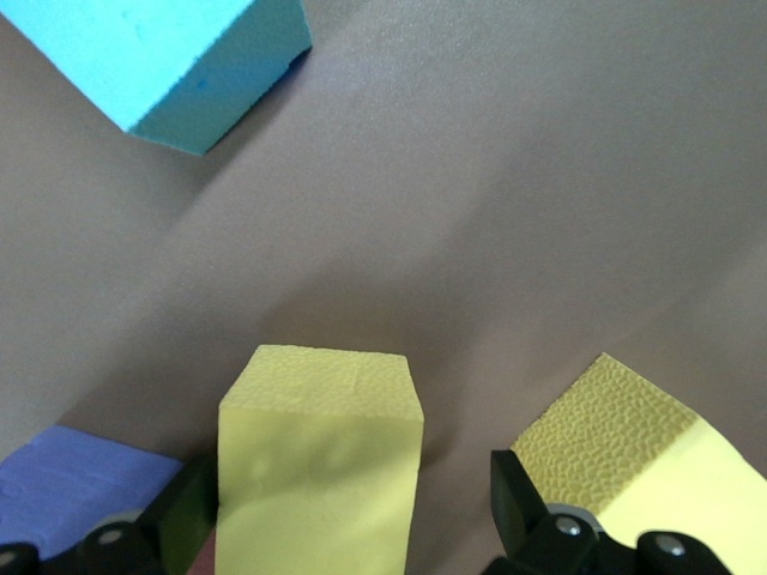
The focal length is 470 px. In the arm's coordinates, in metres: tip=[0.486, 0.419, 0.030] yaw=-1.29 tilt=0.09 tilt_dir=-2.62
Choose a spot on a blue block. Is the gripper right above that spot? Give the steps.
Blue block: pixel (73, 478)
Spot straight below the gripper: (355, 458)
Gap right in the picture ≈ -0.102 m
Gap up in the picture ≈ -0.009 m
Picture right, in the arm's axes = (cos(yaw), sin(yaw)) = (cos(-1.29), sin(-1.29)) = (0.277, -0.961)
Picture up, in the arm's axes = (-sin(yaw), cos(yaw)) = (0.961, 0.277)
Move = gap right × picture right + gap up × picture up = -0.102 × (0.277, -0.961) + (-0.009) × (0.961, 0.277) = (-0.037, 0.096) m
New position = tip + move = (0.486, 0.419) + (-0.037, 0.096) = (0.449, 0.515) m
Distance to move = √((-0.037)² + 0.096²) = 0.103 m
Lined up (within 0.02 m)? 0.103 ≥ 0.02, so no
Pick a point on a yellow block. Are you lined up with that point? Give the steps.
Yellow block: pixel (616, 449)
Spot straight below the gripper: (355, 458)
Gap right in the picture ≈ 0.087 m
Gap up in the picture ≈ 0.007 m
Picture right, in the arm's axes = (cos(yaw), sin(yaw)) = (cos(-1.29), sin(-1.29)) = (0.277, -0.961)
Picture up, in the arm's axes = (-sin(yaw), cos(yaw)) = (0.961, 0.277)
Move = gap right × picture right + gap up × picture up = 0.087 × (0.277, -0.961) + 0.007 × (0.961, 0.277) = (0.031, -0.082) m
New position = tip + move = (0.486, 0.419) + (0.031, -0.082) = (0.517, 0.337) m
Distance to move = √(0.031² + (-0.082)²) = 0.088 m
Lined up (within 0.02 m)? 0.088 ≥ 0.02, so no
